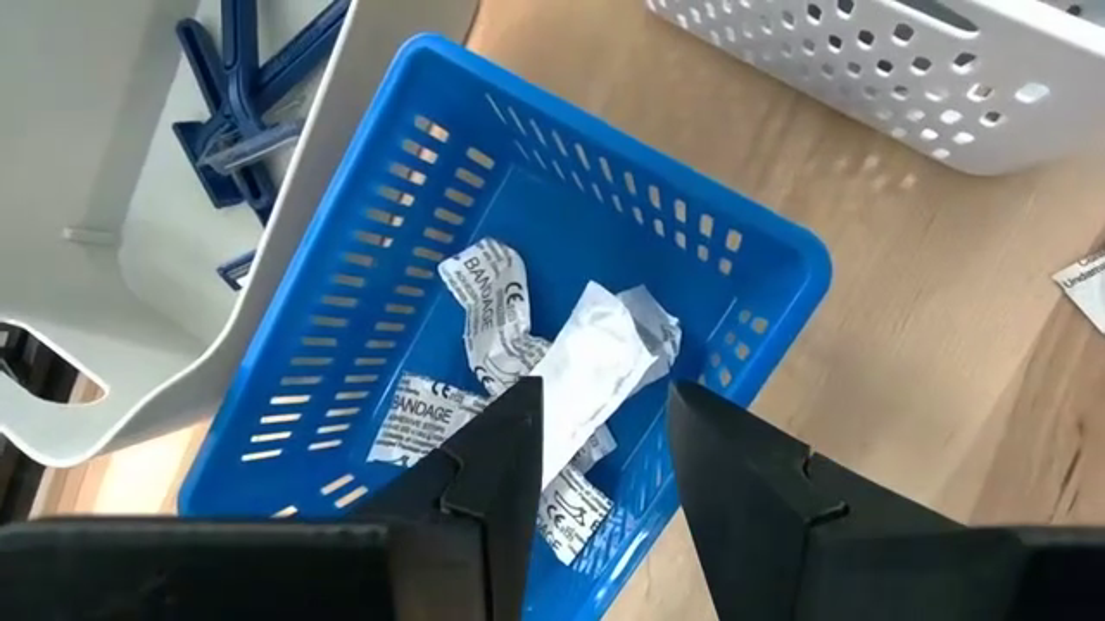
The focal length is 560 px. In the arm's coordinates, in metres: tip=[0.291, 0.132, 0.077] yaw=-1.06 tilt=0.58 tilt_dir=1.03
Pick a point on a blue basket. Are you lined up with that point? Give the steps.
Blue basket: pixel (346, 295)
Going straight down, the gripper lands at: (655, 406)
Error right in the image ≈ -0.085 m
Error up in the image ≈ 0.033 m
Image right, in the arm's axes = (cos(yaw), sin(yaw)) = (cos(-1.06), sin(-1.06)) = (0.489, -0.872)
Image up, in the arm's axes = (-sin(yaw), cos(yaw)) = (0.872, 0.489)
Move = error right · image right + error up · image up = -0.085 · (0.489, -0.872) + 0.033 · (0.872, 0.489) = (-0.013, 0.090) m
New position = tip + move = (0.291, 0.132) + (-0.013, 0.090) = (0.278, 0.222) m
Distance to move = √((-0.013)² + 0.090²) = 0.091 m
Lined up (within 0.02 m)? 0.091 ≥ 0.02, so no
